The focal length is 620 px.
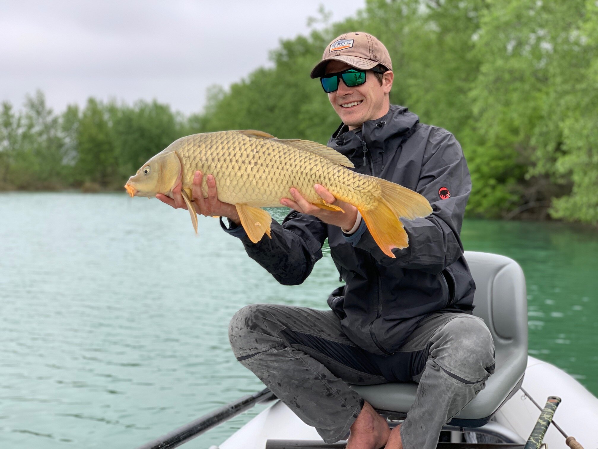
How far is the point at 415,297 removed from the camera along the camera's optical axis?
2381mm

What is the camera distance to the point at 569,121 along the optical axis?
15.9 meters

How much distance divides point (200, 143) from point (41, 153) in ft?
243

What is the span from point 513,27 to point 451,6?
9.30 metres

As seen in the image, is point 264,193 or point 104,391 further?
point 104,391

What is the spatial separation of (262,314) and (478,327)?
0.83 meters

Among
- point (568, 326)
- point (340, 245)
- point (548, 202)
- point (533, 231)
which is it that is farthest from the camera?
point (548, 202)

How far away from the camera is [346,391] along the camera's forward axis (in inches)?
94.6

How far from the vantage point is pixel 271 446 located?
97.3 inches

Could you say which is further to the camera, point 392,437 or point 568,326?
point 568,326

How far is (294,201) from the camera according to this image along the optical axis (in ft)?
6.72

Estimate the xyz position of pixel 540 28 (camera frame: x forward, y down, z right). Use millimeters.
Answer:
(18516, -5808, 7182)

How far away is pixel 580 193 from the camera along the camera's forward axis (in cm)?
1664

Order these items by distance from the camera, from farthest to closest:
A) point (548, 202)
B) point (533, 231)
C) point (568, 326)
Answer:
1. point (548, 202)
2. point (533, 231)
3. point (568, 326)

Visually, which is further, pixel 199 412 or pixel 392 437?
pixel 199 412

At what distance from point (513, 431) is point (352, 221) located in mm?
1302

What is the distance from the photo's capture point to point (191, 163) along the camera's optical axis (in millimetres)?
2074

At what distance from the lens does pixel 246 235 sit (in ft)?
7.69

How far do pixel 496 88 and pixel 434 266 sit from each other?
19472 millimetres

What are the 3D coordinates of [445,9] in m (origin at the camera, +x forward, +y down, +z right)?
(28.03, -9.67, 6.59)

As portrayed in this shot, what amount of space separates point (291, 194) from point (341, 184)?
17cm

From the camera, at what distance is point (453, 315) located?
2.30m

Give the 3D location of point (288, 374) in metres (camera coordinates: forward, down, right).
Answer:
(2.39, 0.58, -0.04)
